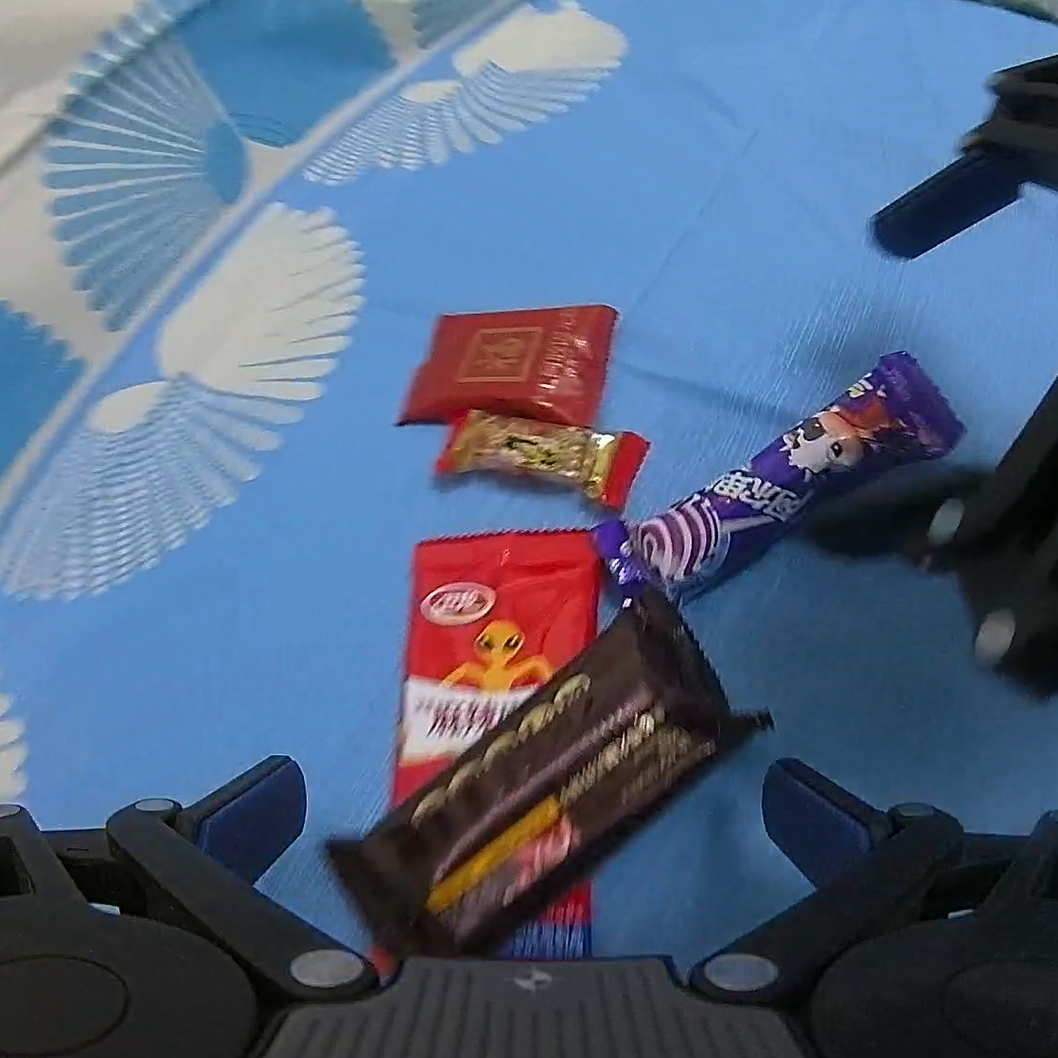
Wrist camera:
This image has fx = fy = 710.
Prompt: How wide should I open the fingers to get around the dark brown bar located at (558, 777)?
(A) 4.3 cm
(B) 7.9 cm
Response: (A)

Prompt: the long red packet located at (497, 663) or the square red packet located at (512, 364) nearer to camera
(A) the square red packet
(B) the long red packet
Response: (B)

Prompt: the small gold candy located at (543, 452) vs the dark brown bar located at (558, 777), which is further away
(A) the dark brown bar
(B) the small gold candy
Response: (B)

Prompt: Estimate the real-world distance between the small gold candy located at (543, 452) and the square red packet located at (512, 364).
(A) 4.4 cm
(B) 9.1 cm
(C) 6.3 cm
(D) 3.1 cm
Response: (A)

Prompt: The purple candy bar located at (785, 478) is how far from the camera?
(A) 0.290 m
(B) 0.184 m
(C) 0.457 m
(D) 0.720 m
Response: (B)

